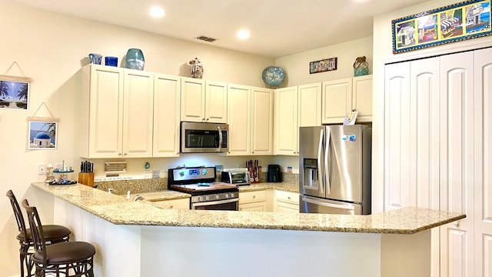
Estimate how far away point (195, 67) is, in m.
4.539
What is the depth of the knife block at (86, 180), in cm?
366.8
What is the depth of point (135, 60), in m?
3.986
